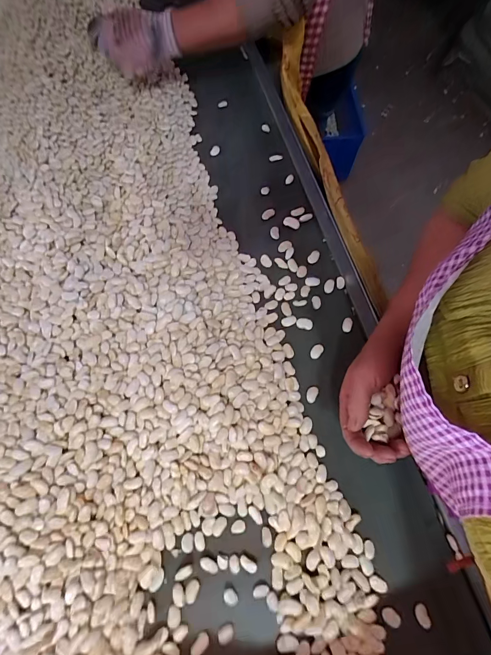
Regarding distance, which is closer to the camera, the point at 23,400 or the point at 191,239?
the point at 23,400

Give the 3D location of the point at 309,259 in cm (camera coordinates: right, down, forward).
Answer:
(9.1, -9.7, 49.3)

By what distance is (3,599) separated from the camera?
1.107ft

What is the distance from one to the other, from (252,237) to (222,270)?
0.080 metres

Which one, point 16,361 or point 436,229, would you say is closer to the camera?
point 436,229

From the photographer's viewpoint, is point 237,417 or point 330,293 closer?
point 237,417

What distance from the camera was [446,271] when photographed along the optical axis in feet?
0.861

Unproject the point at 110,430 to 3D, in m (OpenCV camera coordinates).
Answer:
(-0.158, 0.121, 0.403)

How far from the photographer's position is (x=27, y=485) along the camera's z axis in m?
0.366

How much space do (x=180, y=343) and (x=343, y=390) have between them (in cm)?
20.3

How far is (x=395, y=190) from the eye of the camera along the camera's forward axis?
4.908 feet

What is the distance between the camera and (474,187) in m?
0.361

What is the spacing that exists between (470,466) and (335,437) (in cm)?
19.3

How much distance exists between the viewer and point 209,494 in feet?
1.253

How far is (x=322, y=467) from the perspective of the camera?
397 millimetres

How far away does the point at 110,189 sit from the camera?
54.0cm

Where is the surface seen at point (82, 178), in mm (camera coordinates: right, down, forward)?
(-259, -237, 549)

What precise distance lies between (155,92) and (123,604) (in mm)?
756

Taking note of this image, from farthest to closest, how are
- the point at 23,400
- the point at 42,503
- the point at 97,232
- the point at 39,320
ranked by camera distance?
the point at 97,232 > the point at 39,320 > the point at 23,400 > the point at 42,503

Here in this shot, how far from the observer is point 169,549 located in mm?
373

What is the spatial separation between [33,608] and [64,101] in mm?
741

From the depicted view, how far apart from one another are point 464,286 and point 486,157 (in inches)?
7.89

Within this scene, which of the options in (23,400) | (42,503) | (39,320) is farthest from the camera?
(39,320)
